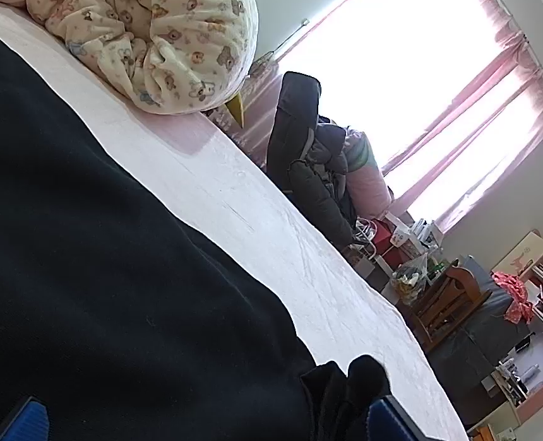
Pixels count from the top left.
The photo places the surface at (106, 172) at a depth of 0.20 m.
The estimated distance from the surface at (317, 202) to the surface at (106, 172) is 1.52 m.
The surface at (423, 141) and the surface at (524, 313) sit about 1.21 m from each other.
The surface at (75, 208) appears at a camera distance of 0.17 m.
